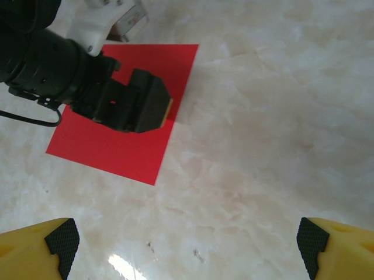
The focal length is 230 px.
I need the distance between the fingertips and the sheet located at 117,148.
232 millimetres
